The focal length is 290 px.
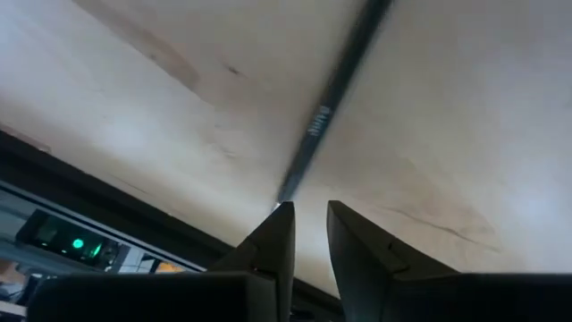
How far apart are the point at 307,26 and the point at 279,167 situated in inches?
2.13

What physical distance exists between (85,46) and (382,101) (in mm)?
82

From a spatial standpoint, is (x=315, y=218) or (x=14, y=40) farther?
(x=315, y=218)

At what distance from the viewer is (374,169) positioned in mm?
97

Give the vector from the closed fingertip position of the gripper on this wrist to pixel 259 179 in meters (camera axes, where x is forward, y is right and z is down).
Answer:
(0.005, -0.021, -0.013)

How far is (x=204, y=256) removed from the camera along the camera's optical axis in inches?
6.84

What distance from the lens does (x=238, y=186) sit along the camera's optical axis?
0.122 metres

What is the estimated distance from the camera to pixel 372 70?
68 mm

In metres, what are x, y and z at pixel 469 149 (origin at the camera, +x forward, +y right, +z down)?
(0.083, 0.052, -0.004)

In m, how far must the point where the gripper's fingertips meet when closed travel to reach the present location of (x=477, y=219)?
0.063

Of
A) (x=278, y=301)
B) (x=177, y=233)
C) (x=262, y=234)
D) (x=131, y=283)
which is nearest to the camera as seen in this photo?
(x=131, y=283)

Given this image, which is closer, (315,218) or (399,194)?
(399,194)

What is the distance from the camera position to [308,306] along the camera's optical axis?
8.68 inches

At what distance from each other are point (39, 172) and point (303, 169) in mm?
124

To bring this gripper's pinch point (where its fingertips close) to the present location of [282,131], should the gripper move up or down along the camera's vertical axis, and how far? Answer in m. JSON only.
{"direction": "up", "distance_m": 0.029}

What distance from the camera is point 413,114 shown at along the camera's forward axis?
7.6 cm

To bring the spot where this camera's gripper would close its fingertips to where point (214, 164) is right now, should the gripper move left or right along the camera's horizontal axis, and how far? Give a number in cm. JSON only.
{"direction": "left", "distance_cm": 3.8}

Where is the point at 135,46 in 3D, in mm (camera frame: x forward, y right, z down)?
(76, -40, -31)

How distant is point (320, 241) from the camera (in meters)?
0.152

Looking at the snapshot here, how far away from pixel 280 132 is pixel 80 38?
0.197 ft

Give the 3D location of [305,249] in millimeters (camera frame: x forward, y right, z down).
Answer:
(163, 10, 48)

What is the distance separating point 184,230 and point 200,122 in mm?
94

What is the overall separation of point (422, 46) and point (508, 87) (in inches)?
0.92

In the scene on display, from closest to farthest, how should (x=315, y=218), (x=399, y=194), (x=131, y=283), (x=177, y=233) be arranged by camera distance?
1. (x=131, y=283)
2. (x=399, y=194)
3. (x=315, y=218)
4. (x=177, y=233)

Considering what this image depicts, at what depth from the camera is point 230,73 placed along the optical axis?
0.253 ft

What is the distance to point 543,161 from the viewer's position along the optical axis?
8.1cm
